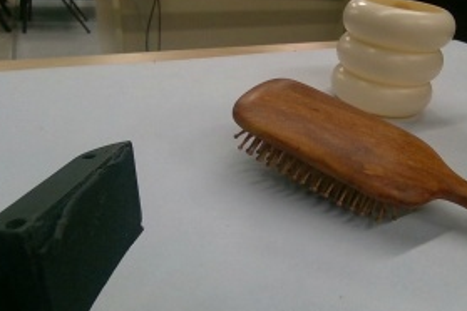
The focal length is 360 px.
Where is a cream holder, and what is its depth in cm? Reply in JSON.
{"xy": [400, 29], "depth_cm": 30.8}
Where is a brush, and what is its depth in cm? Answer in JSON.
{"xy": [342, 149], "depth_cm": 21.1}
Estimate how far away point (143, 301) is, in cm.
16.3
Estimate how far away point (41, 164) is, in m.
0.24
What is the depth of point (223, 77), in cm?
41.3
